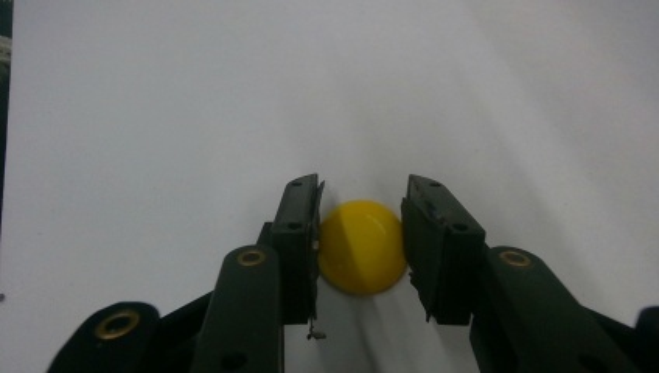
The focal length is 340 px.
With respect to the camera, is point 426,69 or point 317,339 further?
point 426,69

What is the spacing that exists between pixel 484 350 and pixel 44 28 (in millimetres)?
200

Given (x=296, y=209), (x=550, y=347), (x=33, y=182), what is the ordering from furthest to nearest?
(x=33, y=182) → (x=296, y=209) → (x=550, y=347)

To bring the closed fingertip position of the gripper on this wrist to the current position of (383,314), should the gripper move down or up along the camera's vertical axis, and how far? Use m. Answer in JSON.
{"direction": "down", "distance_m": 0.030}

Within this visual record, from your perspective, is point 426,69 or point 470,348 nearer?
point 470,348

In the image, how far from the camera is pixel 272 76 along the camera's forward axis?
13.6 centimetres

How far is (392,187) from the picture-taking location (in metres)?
0.117

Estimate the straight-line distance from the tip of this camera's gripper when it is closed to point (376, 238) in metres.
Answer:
0.025

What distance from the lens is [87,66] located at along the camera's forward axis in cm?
13.8

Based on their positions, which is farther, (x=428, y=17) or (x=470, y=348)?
(x=428, y=17)

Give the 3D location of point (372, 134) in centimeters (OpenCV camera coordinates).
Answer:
(1.6, -2.0, 12.6)

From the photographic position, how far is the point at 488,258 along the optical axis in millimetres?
69

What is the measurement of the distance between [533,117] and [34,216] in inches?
7.19

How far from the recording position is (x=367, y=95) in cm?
13.3

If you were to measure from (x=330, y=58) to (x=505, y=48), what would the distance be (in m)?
0.076

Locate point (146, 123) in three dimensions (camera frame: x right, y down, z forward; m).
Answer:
(-0.068, -0.024, 0.127)

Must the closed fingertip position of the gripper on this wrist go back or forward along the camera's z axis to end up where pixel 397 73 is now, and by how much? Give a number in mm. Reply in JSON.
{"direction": "forward", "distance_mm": 25}

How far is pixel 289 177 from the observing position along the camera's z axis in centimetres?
11.8

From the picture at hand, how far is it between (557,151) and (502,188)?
0.028 m

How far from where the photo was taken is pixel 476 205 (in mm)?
115

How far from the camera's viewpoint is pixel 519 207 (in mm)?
115

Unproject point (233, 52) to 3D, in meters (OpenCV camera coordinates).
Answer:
(-0.040, -0.057, 0.141)

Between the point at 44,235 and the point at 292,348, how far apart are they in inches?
3.51

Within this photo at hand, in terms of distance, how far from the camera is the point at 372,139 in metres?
0.125

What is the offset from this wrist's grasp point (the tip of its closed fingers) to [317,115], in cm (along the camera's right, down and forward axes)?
(-1.3, -3.5, 1.6)

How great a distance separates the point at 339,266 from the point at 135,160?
8.5 cm

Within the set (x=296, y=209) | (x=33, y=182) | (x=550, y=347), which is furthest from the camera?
(x=33, y=182)
